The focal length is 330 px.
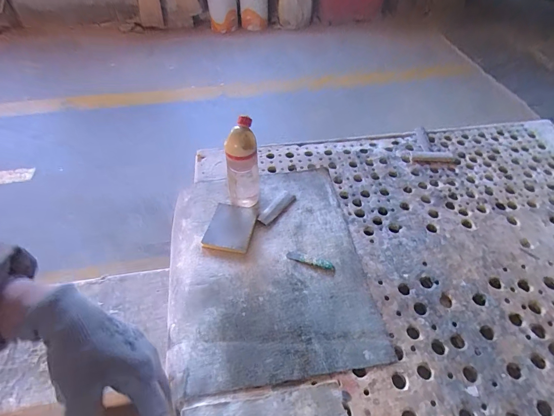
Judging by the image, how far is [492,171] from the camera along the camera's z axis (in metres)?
0.881

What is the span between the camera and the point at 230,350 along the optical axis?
1.889 feet

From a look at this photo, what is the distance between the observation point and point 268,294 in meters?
0.648

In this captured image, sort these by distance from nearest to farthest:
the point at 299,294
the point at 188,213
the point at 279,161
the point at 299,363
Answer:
1. the point at 299,363
2. the point at 299,294
3. the point at 188,213
4. the point at 279,161

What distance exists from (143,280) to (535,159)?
1.196 meters

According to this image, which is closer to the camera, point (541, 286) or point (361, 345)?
point (361, 345)

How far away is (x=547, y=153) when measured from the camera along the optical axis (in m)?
0.920

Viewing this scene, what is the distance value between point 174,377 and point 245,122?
493 mm

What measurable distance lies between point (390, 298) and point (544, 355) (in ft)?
0.848

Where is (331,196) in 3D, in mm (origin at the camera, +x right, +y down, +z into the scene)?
(138, -30, 838)

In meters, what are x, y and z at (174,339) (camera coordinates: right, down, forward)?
(-0.190, 0.243, 0.615)

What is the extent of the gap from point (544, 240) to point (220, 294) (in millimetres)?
702

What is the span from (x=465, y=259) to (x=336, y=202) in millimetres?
304

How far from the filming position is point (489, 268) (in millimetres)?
678

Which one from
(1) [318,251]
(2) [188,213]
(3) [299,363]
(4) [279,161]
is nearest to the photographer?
(3) [299,363]

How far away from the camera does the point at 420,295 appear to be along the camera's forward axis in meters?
0.643

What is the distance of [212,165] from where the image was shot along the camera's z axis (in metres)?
0.966

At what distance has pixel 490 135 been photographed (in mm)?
986

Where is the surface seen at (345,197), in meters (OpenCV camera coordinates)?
(0.174, -0.026, 0.839)

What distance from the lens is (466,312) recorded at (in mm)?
617

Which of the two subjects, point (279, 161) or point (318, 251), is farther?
point (279, 161)

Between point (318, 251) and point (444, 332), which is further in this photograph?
point (318, 251)

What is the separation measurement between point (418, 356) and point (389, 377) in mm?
65
